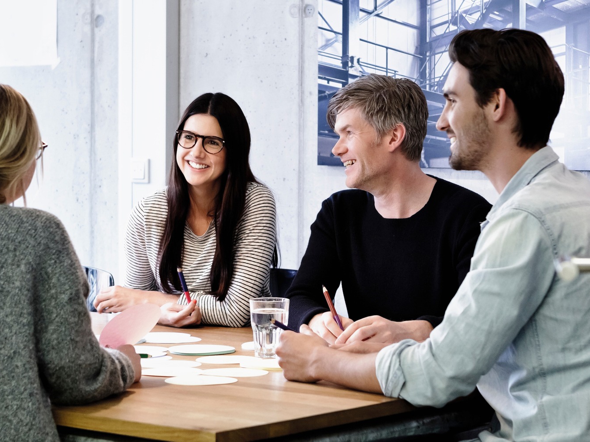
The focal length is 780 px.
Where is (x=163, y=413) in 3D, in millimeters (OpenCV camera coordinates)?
(-206, 301, 1214)

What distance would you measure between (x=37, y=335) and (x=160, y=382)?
30cm

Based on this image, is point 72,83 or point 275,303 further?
point 72,83

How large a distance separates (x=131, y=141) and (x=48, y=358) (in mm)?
3073

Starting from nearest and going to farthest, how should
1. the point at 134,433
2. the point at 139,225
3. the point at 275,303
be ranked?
the point at 134,433
the point at 275,303
the point at 139,225

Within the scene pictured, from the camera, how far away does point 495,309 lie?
1.23m

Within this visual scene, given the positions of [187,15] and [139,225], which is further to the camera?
[187,15]

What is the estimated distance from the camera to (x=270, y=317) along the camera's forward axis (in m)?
1.69

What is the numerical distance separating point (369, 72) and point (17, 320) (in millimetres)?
2625

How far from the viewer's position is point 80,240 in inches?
176

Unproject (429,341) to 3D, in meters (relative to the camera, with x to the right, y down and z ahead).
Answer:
(0.23, 0.20, 1.32)

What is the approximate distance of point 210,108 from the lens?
2529mm

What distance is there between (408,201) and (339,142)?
0.28 meters

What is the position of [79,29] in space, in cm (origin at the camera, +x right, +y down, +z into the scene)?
(-123, -109, 438)

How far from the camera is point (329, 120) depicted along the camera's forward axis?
2.34 metres

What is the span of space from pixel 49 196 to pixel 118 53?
979 millimetres

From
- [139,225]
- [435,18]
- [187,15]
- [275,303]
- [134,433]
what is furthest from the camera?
[187,15]

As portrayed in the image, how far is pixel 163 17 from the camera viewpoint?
4039 millimetres

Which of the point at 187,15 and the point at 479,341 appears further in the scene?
the point at 187,15

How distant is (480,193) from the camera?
3294 millimetres

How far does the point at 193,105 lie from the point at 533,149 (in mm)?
1334

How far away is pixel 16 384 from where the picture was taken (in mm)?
1164

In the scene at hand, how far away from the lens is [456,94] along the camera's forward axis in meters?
1.58
